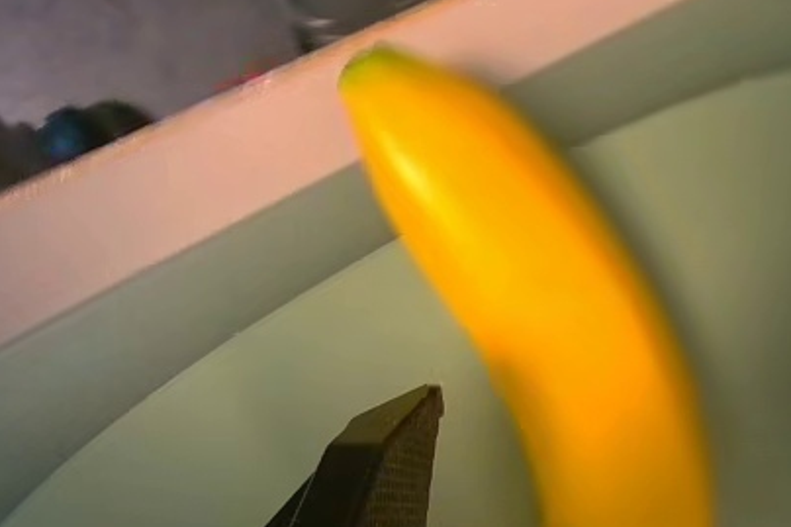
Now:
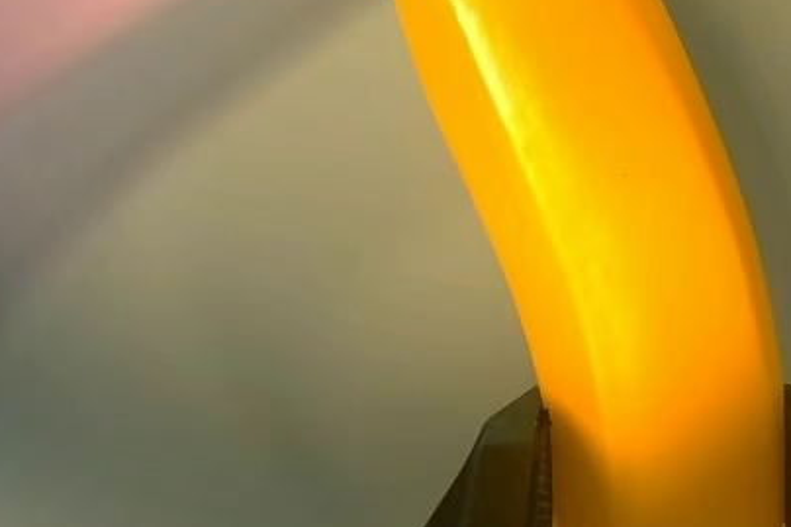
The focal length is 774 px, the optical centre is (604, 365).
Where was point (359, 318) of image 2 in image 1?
hidden
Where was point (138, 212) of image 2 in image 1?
[164, 390]
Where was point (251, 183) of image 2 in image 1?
[267, 371]
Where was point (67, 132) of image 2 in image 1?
[113, 320]
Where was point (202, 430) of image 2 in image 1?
out of view
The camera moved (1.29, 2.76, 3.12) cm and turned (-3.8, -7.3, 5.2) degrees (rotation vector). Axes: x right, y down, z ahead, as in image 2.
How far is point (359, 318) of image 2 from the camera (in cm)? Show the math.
Match in image 1: hidden, so can't triangulate
Depth by eye ≈ 14.1 cm
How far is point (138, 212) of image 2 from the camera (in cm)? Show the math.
Match in image 1: (164, 390)
Lens distortion: small
With the camera's turn undone = (164, 390) rotated by (3.8, 7.3, -5.2) degrees = (288, 372)
Disparity in y = 372 − 212 = 160 px
Pixels from centre = 372 − 365 = 7 px
Depth = (focal length × move down − pixels from centre × move ahead) ÷ disparity = (774 × 2.76 − 7 × 3.12) ÷ 160 = (2136.24 − 21.84) ÷ 160 = 2114.4 ÷ 160 = 13.2 cm
